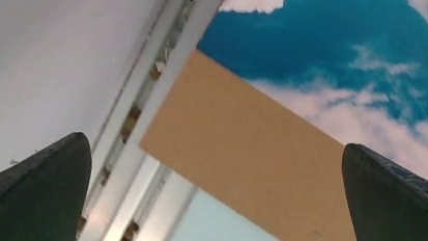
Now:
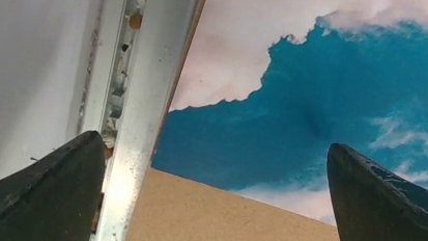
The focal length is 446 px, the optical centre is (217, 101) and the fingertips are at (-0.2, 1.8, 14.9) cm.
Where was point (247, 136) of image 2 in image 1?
[266, 40]
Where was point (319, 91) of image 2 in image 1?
[320, 17]
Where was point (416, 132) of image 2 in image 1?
[382, 61]
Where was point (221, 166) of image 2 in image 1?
[243, 58]
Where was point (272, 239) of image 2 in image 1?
[266, 127]
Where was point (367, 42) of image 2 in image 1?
out of view
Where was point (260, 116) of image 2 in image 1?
[277, 27]
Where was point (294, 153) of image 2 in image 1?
[295, 60]
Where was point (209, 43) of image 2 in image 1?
out of view
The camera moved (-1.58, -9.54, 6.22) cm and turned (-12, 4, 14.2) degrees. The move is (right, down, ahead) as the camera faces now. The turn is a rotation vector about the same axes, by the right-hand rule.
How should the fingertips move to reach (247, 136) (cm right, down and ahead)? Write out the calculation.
In image 1: (266, 40)
Lens distortion: small
Corrected for the turn = (266, 40) rotated by (12, -4, -14.2) degrees = (207, -65)
Disparity in y = -65 - 136 = -201 px
Pixels from centre = -65 - 101 = -166 px
Depth = (focal length · move down - pixels from centre · move ahead) / disparity = (446 · (-9.54) - (-166) · 6.22) / (-201) = (-4254.84 - (-1032.52)) / (-201) = -3222.32 / (-201) = 16.0 cm
Right of the camera = (x - centre x) · depth / focal length = (247 - 217) · 16.0 / 446 = 1.1 cm
Down from the camera = (y - centre y) · depth / focal length = (136 - 101) · 16.0 / 446 = 1.3 cm
Offset = (right, down, depth) - fingertips = (1.1, 1.3, 16.0) - (-0.2, 1.8, 14.9) = (1.3, -0.5, 1.1) cm
Between the fingers? maybe
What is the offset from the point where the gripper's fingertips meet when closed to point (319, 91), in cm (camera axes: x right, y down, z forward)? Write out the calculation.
In image 1: (320, 17)
Lens distortion: small
Corrected for the turn = (320, 17) rotated by (12, -4, -14.2) degrees = (257, -103)
Disparity in y = -103 - 91 = -194 px
Pixels from centre = -103 - 101 = -204 px
Depth = (focal length · move down - pixels from centre · move ahead) / disparity = (446 · (-9.54) - (-204) · 6.22) / (-194) = (-4254.84 - (-1268.88)) / (-194) = -2985.96 / (-194) = 15.4 cm
Right of the camera = (x - centre x) · depth / focal length = (319 - 217) · 15.4 / 446 = 3.5 cm
Down from the camera = (y - centre y) · depth / focal length = (91 - 101) · 15.4 / 446 = -0.3 cm
Offset = (right, down, depth) - fingertips = (3.5, -0.3, 15.4) - (-0.2, 1.8, 14.9) = (3.7, -2.1, 0.5) cm
Between the fingers? no
